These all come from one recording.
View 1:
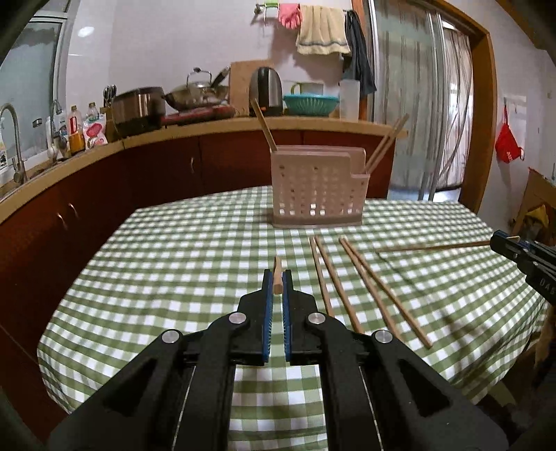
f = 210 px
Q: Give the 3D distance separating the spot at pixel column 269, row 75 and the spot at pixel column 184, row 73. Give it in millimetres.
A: Roughly 676 mm.
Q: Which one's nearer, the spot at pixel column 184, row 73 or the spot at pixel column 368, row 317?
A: The spot at pixel column 368, row 317.
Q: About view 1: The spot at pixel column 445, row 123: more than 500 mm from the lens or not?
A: Yes.
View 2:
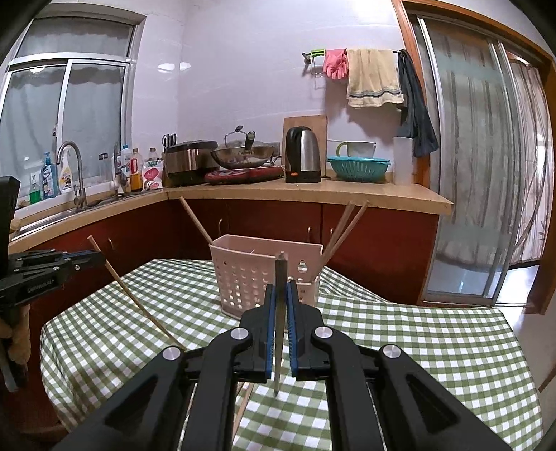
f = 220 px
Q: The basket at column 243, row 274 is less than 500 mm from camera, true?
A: Yes.
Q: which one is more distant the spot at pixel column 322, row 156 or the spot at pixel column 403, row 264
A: The spot at pixel column 322, row 156.
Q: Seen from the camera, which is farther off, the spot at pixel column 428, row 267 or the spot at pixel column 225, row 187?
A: The spot at pixel column 225, row 187.
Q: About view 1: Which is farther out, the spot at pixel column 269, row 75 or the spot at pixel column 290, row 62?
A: The spot at pixel column 290, row 62.
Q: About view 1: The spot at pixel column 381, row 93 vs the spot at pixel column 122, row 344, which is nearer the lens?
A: The spot at pixel column 122, row 344.
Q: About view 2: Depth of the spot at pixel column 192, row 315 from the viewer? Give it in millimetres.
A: Roughly 388 mm.
